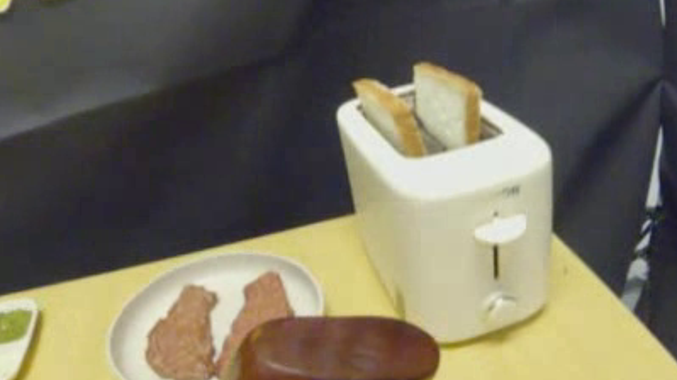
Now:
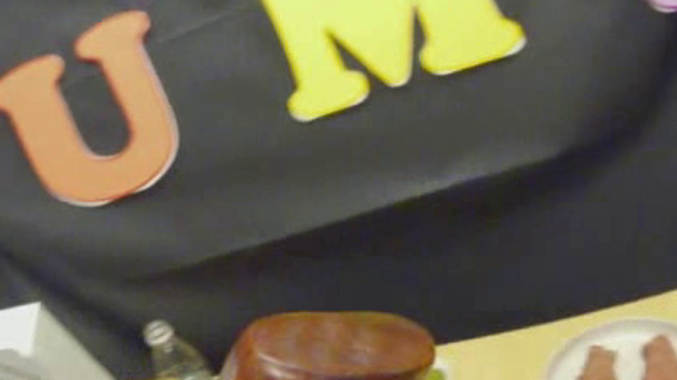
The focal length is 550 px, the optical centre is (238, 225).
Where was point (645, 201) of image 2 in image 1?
[301, 131]
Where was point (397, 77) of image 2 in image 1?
[0, 2]
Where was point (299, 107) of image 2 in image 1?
out of view
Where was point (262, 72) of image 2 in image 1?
out of view
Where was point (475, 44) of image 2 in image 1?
out of view
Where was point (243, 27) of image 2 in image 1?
out of view
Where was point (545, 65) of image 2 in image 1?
out of view
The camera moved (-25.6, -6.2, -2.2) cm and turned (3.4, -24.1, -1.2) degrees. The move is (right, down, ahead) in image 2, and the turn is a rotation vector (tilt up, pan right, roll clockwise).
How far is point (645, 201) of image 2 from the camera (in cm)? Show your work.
Same point in image 1: (301, 131)
Lens distortion: too large to triangulate
Depth by eye ≈ 66.3 cm
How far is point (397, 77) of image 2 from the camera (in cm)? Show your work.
Same point in image 1: (0, 2)
Lens distortion: too large to triangulate
Depth by eye ≈ 73.5 cm
